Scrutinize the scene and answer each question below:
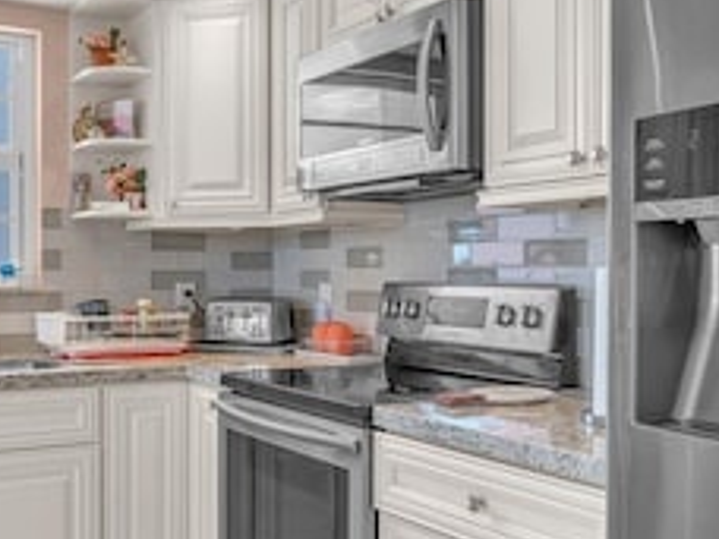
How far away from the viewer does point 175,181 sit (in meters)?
3.49

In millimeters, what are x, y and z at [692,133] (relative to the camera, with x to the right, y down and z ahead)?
(435, -179, 1313)

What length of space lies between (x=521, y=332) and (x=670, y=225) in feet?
3.96

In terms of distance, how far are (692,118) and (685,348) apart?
322 millimetres

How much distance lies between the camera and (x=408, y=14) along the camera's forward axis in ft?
8.62

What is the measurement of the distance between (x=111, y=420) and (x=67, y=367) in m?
0.22

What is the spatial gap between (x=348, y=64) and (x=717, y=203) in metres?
1.71

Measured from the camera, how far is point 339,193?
299cm

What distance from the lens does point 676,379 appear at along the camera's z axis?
55.2 inches

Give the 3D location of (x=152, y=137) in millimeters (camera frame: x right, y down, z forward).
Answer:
(-769, -489, 3561)

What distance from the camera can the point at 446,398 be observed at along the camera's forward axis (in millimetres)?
2247

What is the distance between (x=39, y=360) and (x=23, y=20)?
1.32 meters

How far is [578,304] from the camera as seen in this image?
99.6 inches

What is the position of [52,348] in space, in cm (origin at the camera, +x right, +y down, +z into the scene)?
(-110, 28, 343)

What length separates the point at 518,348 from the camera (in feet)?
8.51

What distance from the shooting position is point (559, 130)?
7.32 ft

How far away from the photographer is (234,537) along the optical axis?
2.73 meters

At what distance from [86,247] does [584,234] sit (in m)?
2.01
